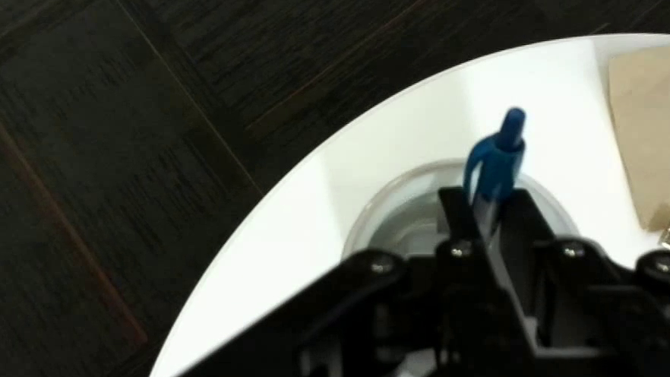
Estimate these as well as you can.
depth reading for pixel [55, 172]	1054 mm
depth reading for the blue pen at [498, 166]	155 mm
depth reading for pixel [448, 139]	317 mm
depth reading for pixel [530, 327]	134 mm
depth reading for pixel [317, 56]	1059 mm
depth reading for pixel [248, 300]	316 mm
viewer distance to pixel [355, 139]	321 mm
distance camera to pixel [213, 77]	1064 mm
